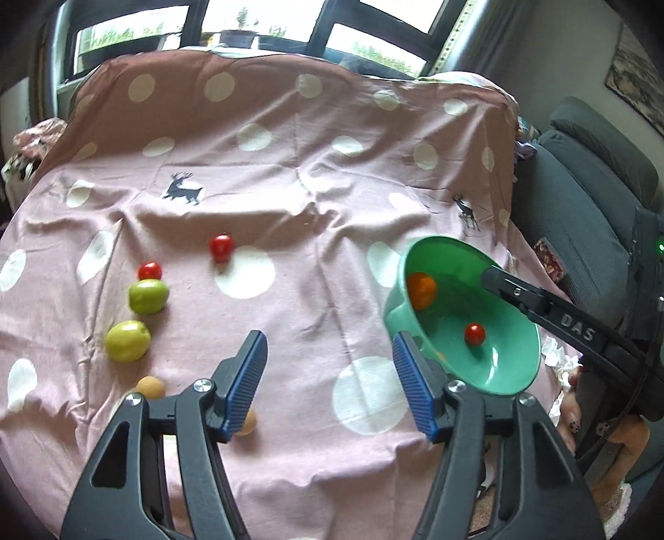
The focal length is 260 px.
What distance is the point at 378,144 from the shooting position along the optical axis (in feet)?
1.71

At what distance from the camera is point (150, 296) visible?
187mm

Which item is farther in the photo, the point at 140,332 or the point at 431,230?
the point at 431,230

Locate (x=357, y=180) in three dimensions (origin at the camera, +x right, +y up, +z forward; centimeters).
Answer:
(4.6, 17.1, 45.6)

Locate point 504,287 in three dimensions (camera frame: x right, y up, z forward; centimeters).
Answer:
(11.8, -1.0, 14.7)

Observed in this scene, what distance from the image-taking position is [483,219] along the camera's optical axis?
542mm

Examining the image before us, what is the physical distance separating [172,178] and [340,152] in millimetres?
321

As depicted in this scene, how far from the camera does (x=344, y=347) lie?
0.23 metres

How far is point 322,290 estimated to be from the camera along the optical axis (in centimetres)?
25.9

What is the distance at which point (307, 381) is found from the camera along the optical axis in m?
0.21

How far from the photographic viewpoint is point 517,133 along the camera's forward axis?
0.56 meters

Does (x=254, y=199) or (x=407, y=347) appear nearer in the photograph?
(x=407, y=347)

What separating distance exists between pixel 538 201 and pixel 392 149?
0.49 m

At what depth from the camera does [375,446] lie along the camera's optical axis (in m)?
0.16

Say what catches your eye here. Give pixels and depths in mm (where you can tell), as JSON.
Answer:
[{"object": "grey sofa", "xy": [581, 200]}, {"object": "bowl", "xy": [515, 374], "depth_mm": 218}, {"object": "pink polka-dot cloth", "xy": [291, 175], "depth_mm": 405}]

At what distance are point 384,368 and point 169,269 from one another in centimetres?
23.9

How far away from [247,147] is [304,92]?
195 mm

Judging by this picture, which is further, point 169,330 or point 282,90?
point 282,90
